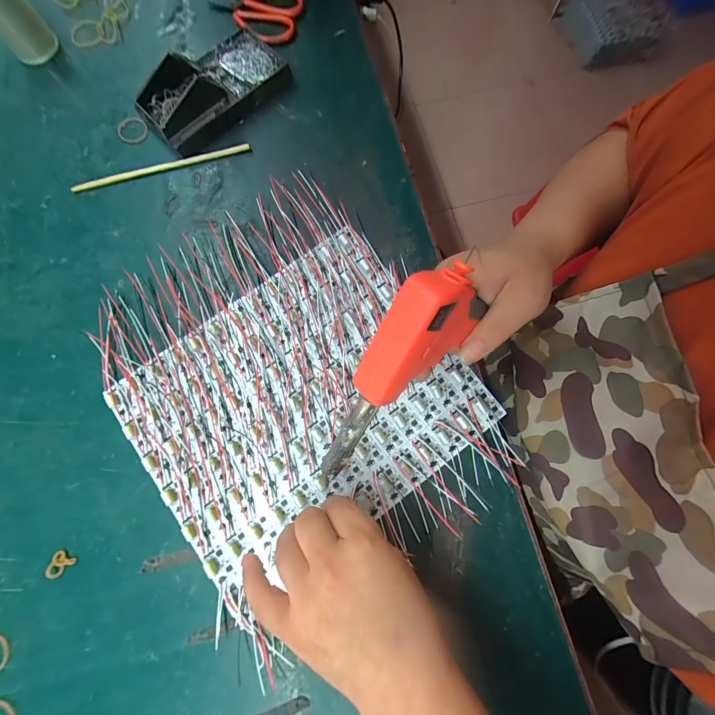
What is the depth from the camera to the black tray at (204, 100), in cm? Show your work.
Opposite edges: (151, 130), (266, 44)
Actual span across the view ~ 15.4 cm
Apparent span = sqrt((266 - 151)**2 + (130 - 44)**2) = 144 px
Focal length ~ 310 px
Depth = focal length * actual span / apparent span = 310 * 15.4 / 144 = 33.2 cm
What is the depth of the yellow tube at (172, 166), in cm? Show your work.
Opposite edges: (70, 190), (250, 146)
Actual span across the view ~ 19.9 cm
Apparent span = sqrt((250 - 70)**2 + (190 - 146)**2) = 185 px
Depth = focal length * actual span / apparent span = 310 * 19.9 / 185 = 33.3 cm
